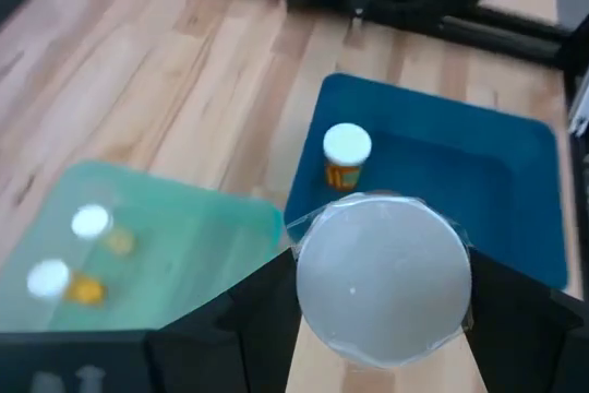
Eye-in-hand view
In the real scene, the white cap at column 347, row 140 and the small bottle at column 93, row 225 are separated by 22.4 cm, point to point.
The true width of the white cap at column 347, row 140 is 4.6 cm.
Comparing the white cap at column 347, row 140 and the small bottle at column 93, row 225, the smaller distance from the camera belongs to the small bottle.
